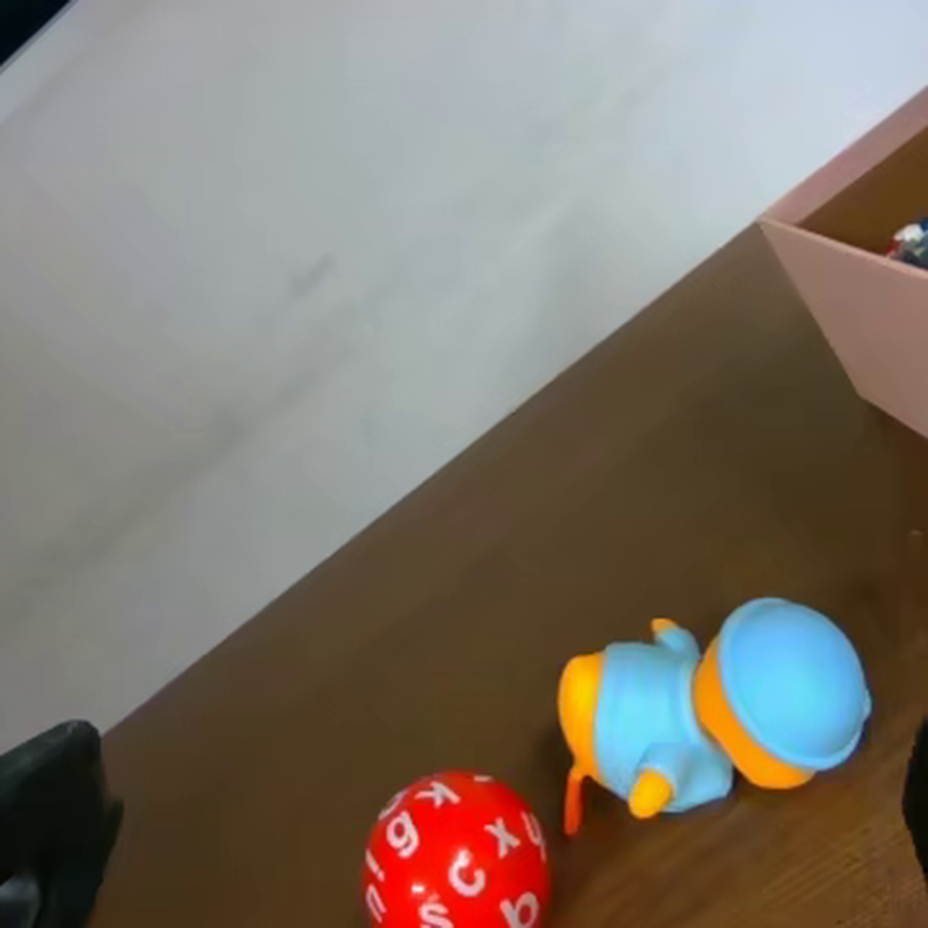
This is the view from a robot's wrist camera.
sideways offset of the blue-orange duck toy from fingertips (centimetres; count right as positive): 5.4
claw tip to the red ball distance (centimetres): 19.2
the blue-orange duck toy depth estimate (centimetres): 27.6
